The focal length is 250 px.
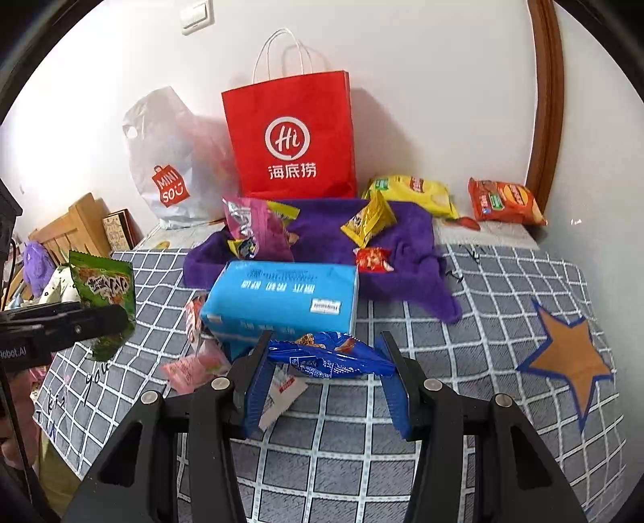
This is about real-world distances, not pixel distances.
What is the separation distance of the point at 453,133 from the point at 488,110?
0.372 ft

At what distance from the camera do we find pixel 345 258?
35.6 cm

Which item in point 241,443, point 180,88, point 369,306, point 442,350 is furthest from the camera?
point 180,88

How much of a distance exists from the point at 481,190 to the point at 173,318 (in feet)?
2.030

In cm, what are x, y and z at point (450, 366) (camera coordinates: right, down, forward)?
(12.4, 9.3, 21.5)

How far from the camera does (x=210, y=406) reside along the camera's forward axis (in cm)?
6.4

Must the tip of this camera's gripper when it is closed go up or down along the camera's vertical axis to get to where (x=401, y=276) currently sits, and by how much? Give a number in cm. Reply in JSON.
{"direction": "up", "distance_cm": 3.3}

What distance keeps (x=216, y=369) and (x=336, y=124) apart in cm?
39.7

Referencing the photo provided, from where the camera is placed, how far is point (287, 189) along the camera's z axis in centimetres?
46.2

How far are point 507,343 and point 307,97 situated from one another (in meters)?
0.457

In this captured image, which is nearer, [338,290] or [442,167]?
[338,290]

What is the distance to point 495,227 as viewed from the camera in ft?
1.361

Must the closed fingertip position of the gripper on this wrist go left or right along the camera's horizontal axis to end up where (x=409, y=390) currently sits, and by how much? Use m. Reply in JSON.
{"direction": "right", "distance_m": 0.027}

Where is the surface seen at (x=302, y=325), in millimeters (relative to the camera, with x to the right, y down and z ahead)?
(-22, 45, 212)

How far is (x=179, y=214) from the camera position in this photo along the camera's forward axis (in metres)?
0.476

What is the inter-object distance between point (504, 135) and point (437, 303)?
18.76 inches

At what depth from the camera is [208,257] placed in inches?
13.60

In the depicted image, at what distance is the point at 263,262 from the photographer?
277mm

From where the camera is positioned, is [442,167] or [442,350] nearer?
[442,350]

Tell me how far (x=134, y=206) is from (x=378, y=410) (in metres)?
0.925

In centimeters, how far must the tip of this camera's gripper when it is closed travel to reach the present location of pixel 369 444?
11.6

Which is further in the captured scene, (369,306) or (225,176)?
(225,176)

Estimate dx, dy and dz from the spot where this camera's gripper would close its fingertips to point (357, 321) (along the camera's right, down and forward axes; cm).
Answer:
(3.3, 1.8, 14.7)

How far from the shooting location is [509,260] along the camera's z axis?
32.1cm

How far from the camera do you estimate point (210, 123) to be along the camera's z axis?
46.5 cm

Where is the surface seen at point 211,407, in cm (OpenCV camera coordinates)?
(-3.6, 4.2, 6.3)

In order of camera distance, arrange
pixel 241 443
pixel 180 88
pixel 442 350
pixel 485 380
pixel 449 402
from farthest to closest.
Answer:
pixel 180 88
pixel 442 350
pixel 485 380
pixel 241 443
pixel 449 402
